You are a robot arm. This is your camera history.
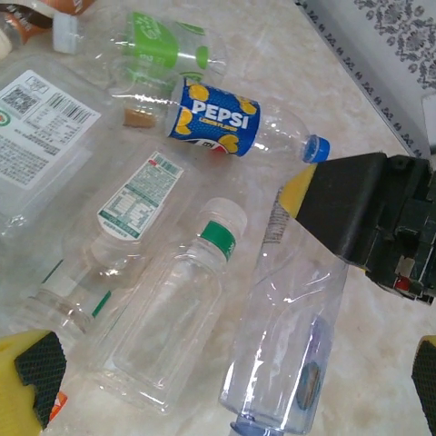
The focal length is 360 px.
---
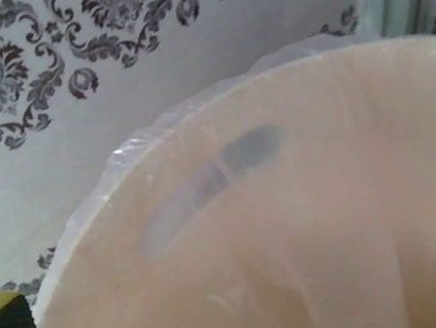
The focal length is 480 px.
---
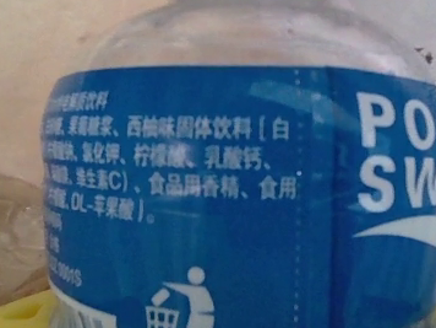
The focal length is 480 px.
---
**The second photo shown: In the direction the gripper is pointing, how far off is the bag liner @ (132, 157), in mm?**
93

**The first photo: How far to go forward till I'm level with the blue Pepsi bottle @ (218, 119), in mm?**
259

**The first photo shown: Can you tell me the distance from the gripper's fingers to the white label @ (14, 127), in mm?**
229

